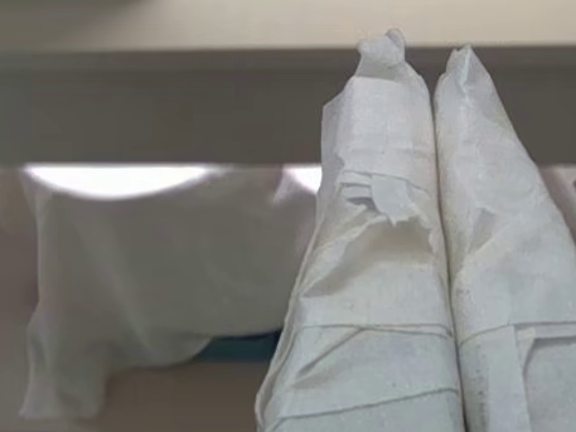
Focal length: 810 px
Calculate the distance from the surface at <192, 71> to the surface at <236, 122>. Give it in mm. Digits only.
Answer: 46
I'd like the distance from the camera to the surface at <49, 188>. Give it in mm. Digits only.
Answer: 762
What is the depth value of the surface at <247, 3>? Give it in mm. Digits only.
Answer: 477
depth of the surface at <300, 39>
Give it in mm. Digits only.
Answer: 450
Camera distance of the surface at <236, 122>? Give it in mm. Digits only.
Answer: 496
